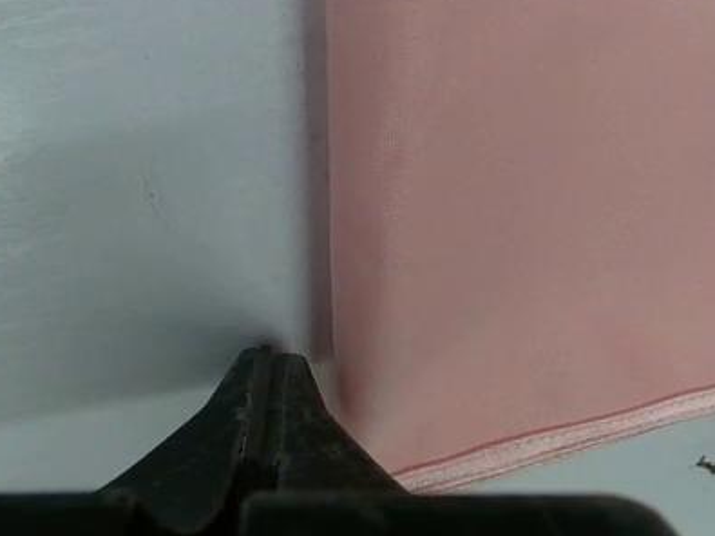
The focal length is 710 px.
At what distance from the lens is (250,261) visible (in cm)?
13.7

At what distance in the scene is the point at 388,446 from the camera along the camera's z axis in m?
0.173

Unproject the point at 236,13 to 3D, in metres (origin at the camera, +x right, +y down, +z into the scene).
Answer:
(-0.019, -0.040, 0.111)

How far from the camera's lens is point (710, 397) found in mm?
200

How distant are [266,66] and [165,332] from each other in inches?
2.25

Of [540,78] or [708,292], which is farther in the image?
[708,292]

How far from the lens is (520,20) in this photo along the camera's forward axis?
0.415 ft

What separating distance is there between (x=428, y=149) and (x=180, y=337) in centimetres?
6.2

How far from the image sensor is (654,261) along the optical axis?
6.58 inches

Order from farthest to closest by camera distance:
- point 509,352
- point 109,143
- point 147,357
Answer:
point 509,352 → point 147,357 → point 109,143

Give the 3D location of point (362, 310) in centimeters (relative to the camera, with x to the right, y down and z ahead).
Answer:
(0.1, 0.9, 15.0)

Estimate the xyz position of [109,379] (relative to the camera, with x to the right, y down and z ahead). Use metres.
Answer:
(-0.052, 0.023, 0.143)

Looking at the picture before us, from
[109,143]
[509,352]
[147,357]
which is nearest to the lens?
[109,143]

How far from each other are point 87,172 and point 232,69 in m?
0.031

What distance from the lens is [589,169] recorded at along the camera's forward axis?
0.485 feet

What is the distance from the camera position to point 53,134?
0.373ft

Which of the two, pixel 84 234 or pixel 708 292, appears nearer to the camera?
pixel 84 234

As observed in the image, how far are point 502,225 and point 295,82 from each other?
0.178ft

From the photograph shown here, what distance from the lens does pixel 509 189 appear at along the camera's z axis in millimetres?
145

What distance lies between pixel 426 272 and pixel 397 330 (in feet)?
0.049

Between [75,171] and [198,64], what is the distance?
28 mm

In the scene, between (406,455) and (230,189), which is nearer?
(230,189)

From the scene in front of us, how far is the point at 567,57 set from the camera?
0.133 m
